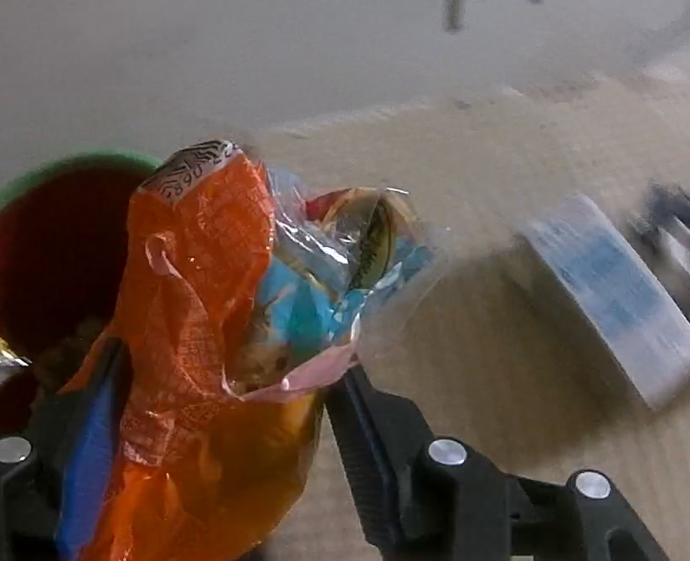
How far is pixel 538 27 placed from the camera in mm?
721

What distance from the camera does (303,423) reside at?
0.346 feet

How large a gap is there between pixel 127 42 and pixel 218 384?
1.408 ft

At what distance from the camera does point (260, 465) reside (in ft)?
0.34

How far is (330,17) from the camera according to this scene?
0.51 meters

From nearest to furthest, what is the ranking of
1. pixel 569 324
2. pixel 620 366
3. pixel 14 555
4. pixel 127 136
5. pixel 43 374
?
1. pixel 14 555
2. pixel 620 366
3. pixel 569 324
4. pixel 43 374
5. pixel 127 136

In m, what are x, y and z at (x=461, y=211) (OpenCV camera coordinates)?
(0.071, -0.040, 0.304)

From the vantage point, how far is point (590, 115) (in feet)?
1.10

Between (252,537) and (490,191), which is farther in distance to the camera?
(490,191)

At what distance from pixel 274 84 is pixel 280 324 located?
0.50 meters

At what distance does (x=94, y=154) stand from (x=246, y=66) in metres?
0.25

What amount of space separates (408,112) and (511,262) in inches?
5.33

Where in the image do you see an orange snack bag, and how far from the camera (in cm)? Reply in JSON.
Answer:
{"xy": [199, 384], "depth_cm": 9.6}

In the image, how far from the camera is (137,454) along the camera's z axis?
0.321 feet

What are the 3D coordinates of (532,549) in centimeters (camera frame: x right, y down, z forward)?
(3.4, 4.5, 7.5)

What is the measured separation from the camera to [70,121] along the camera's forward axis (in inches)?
17.16

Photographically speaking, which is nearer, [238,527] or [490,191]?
[238,527]

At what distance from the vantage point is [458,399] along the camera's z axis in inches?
9.84
